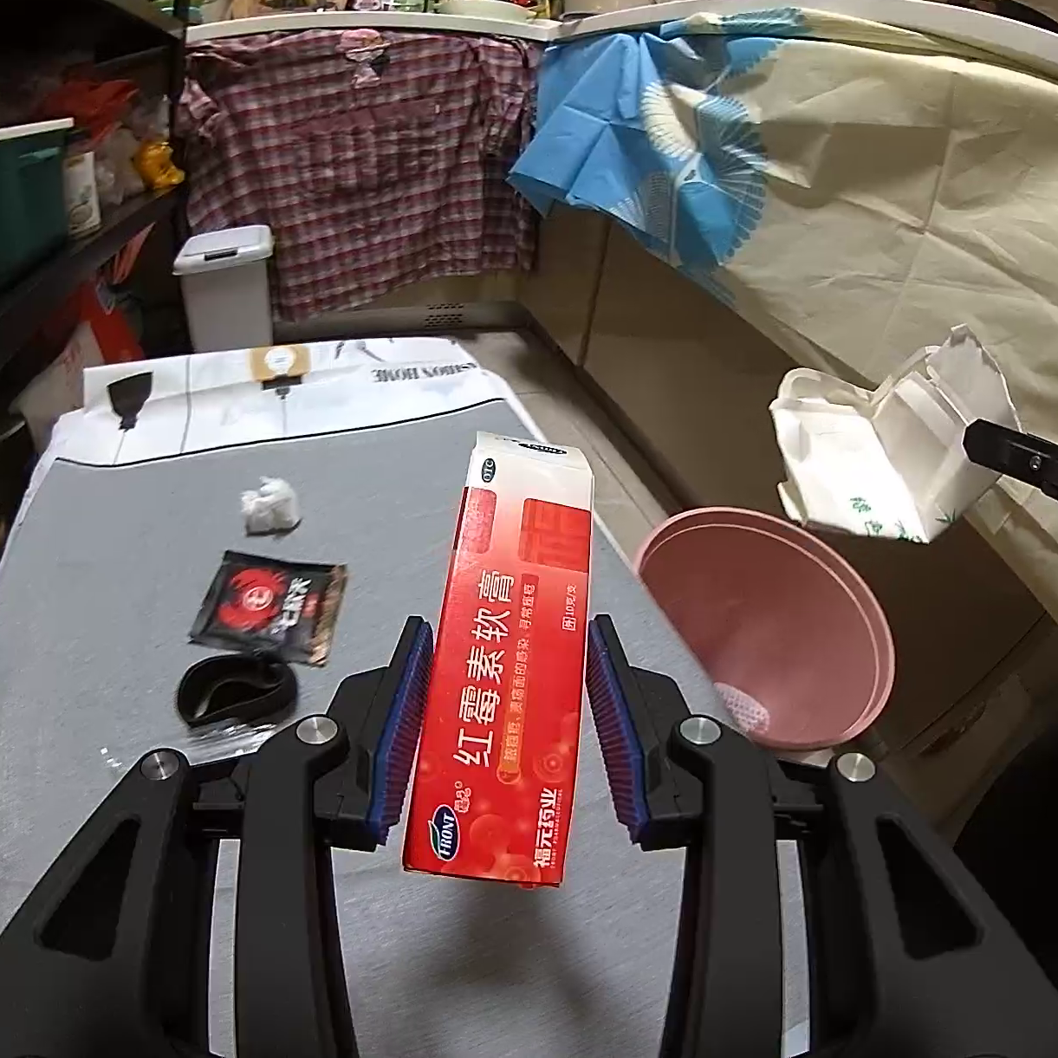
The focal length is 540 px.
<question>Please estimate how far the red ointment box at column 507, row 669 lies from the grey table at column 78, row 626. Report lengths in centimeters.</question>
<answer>31.3</answer>
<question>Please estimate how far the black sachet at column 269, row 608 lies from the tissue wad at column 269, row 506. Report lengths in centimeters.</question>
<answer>7.8</answer>
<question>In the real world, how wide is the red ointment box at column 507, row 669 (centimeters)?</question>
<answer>3.2</answer>
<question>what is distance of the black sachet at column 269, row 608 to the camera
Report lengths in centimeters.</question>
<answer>29.3</answer>
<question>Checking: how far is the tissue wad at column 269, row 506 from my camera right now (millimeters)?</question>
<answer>338</answer>
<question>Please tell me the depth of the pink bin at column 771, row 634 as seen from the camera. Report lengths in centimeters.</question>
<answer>51.0</answer>
